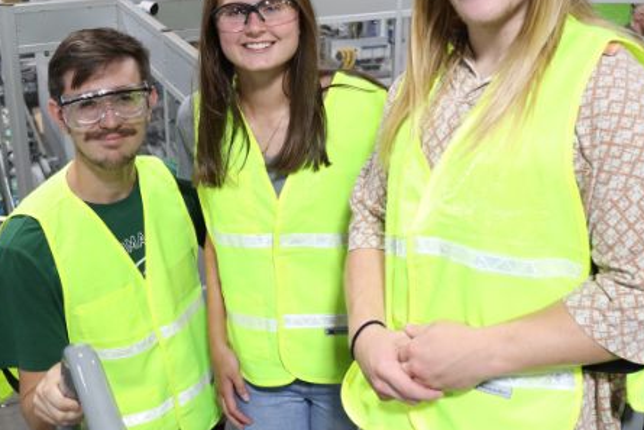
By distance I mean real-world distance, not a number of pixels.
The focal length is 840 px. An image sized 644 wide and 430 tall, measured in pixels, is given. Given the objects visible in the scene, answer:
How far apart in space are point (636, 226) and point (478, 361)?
0.27m

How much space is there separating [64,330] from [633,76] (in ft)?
3.73

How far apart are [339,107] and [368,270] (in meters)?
0.43

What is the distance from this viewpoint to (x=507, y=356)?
1117 mm

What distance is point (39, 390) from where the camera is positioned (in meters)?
1.46

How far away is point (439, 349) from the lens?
116 cm

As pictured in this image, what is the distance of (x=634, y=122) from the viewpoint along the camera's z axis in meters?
1.01

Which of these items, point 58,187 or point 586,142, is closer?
point 586,142

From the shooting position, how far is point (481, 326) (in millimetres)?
1158

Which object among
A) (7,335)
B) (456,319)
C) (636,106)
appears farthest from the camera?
(7,335)

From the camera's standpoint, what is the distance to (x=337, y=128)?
1.66 metres

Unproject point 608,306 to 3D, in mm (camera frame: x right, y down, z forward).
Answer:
(358, 112, 1063)

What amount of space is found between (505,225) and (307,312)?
2.15ft

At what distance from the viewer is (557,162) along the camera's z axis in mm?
1061

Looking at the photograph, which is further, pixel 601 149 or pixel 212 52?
pixel 212 52

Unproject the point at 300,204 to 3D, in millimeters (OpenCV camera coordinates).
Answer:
(-43, -21, 1641)

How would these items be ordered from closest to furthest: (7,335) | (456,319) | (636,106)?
(636,106) < (456,319) < (7,335)

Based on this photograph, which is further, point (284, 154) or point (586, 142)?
point (284, 154)

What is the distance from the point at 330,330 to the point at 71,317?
1.67 feet

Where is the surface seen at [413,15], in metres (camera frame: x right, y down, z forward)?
(0.15, -0.33, 1.36)

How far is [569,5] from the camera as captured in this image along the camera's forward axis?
113cm

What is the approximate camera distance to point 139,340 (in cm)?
172

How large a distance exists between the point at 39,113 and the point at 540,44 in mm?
4161
